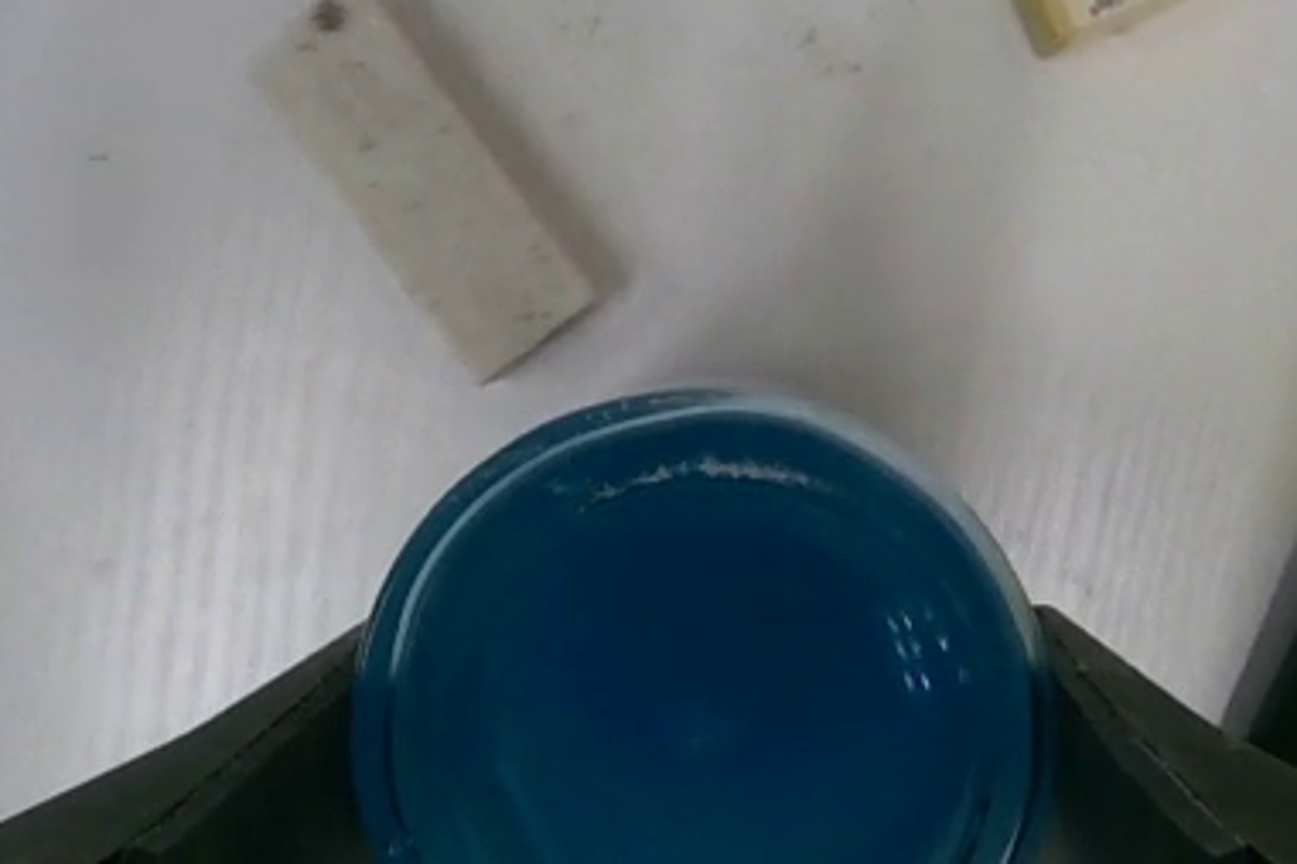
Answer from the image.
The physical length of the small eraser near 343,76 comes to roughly 5 centimeters.
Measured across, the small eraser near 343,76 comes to 2 centimeters.
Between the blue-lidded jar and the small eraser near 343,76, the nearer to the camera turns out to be the blue-lidded jar.
